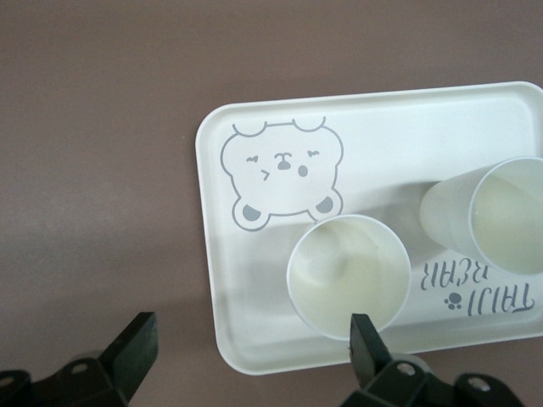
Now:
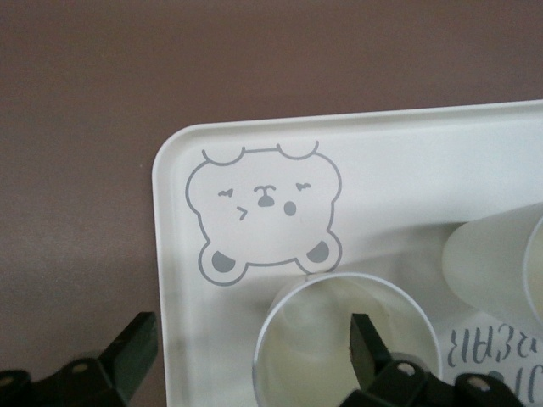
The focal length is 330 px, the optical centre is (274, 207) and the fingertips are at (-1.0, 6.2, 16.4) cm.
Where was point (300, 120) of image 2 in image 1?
[311, 100]
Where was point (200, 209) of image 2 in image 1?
[232, 172]
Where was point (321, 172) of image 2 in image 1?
[328, 142]
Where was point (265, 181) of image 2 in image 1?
[283, 149]
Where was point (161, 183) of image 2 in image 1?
[202, 153]
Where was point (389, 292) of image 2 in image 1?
[378, 233]
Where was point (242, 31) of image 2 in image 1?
[262, 23]
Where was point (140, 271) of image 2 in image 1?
[187, 221]
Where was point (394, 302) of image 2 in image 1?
[382, 240]
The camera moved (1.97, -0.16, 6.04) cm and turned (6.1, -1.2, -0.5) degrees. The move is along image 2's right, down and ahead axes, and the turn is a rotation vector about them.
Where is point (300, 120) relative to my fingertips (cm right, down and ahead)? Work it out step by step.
Match in image 1: (311, 100)
Lens distortion: small
Corrected for the turn = (311, 100) rotated by (-6.1, 1.2, 0.5) degrees = (318, 138)
Parallax in x = 318 - 300 = 18 px
Pixels from centre = 318 - 274 = 44 px
Depth = (focal length * move right - pixels from centre * move ahead) / parallax = (330 * 1.97 - 44 * 6.04) / 18 = (650.1 - 265.76) / 18 = 384.34 / 18 = 21.4 cm
Right of the camera = (x - centre x) * depth / focal length = (300 - 274) * 21.4 / 330 = 1.7 cm
Down from the camera = (y - centre y) * depth / focal length = (120 - 207) * 21.4 / 330 = -5.6 cm
From the fingertips = (right, down, depth) - fingertips = (1.7, -5.6, 21.4) - (-1.0, 6.2, 16.4) = (2.7, -11.8, 5.0) cm
Between the fingers? no
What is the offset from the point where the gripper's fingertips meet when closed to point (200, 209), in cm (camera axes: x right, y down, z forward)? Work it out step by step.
Match in image 1: (232, 172)
Lens distortion: small
Corrected for the turn = (232, 172) rotated by (-6.1, 1.2, 0.5) degrees = (239, 207)
Parallax in x = 239 - 200 = 39 px
Pixels from centre = 239 - 274 = -35 px
Depth = (focal length * move right - pixels from centre * move ahead) / parallax = (330 * 1.97 - (-35) * 6.04) / 39 = (650.1 - (-211.4)) / 39 = 861.5 / 39 = 22.1 cm
Right of the camera = (x - centre x) * depth / focal length = (200 - 274) * 22.1 / 330 = -5.0 cm
Down from the camera = (y - centre y) * depth / focal length = (209 - 207) * 22.1 / 330 = 0.1 cm
From the fingertips = (right, down, depth) - fingertips = (-5.0, 0.1, 22.1) - (-1.0, 6.2, 16.4) = (-4.0, -6.1, 5.7) cm
Between the fingers? no
